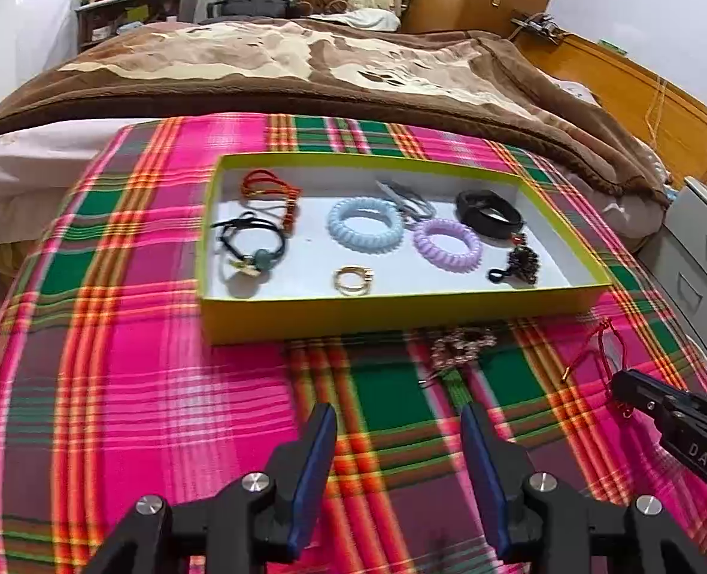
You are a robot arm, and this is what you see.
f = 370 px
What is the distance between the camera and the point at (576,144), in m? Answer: Looks like 0.647 m.
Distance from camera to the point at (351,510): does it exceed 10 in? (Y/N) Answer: N.
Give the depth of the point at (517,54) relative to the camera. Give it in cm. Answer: The depth is 140.3 cm.
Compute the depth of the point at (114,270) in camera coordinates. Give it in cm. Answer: I'd estimate 20.2 cm.
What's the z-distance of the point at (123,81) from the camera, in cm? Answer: Maybe 54.0 cm.
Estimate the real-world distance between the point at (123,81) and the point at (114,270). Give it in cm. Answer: Close to 60.9 cm.
